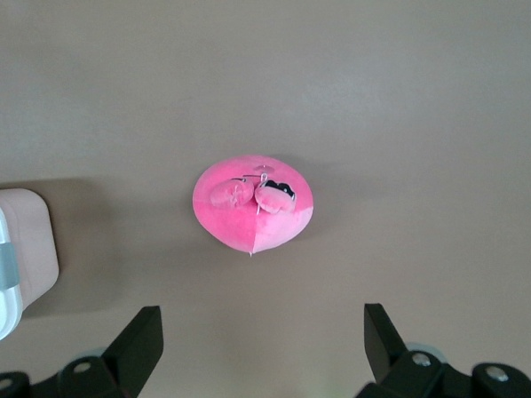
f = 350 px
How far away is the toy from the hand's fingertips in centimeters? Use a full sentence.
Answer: The toy is located 31.2 cm from the end effector's fingertips.
